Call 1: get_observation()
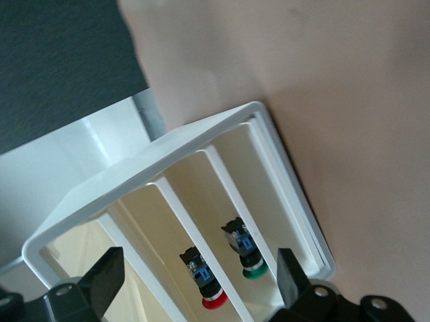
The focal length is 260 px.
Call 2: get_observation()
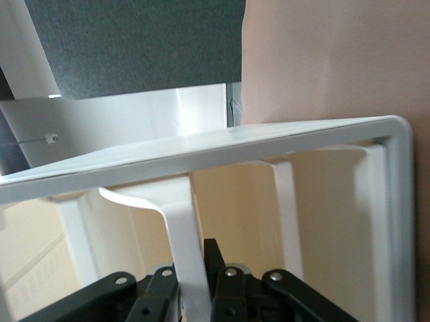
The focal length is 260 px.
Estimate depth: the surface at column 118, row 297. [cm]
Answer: 10.7
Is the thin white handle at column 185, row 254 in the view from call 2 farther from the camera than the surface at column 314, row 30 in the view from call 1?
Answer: no
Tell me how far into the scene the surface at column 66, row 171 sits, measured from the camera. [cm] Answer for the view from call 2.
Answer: 15.6
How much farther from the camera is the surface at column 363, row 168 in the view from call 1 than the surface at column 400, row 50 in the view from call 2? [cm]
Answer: 7.7
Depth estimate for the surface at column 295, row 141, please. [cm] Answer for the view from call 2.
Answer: 15.9
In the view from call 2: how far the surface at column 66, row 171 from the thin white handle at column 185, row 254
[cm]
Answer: 9.4
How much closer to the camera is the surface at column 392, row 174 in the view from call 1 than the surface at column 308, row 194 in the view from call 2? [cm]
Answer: 4.0
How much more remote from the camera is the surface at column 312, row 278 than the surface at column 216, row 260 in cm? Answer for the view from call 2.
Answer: 18.1
